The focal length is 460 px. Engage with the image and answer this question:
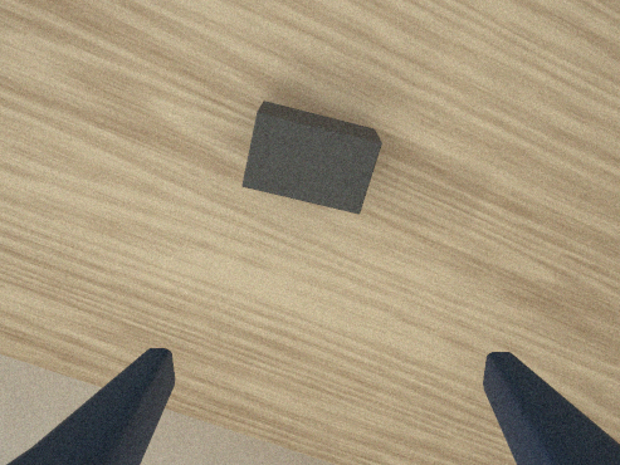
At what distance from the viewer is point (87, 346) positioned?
39.4cm

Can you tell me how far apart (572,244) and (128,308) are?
0.35m

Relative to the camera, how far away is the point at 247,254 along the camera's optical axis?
356mm

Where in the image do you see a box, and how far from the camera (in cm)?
(311,157), 28.1 cm

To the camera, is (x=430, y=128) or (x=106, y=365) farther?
(x=106, y=365)

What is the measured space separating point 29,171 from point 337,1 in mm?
242

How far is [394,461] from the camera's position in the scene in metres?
0.45

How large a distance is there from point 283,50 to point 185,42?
2.46 inches

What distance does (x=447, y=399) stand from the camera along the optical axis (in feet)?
1.36

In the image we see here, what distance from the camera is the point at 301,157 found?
28.1 centimetres

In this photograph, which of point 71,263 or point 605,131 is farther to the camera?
point 71,263

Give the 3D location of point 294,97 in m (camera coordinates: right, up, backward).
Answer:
(-0.010, 0.090, -0.306)

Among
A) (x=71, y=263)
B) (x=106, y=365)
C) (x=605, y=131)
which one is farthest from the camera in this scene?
(x=106, y=365)

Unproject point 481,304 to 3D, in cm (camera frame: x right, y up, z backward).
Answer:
(13.7, -5.8, -37.3)

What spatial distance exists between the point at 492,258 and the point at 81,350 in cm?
34.4

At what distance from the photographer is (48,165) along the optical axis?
12.89 inches

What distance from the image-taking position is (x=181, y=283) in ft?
1.21

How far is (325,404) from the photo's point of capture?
41.9cm
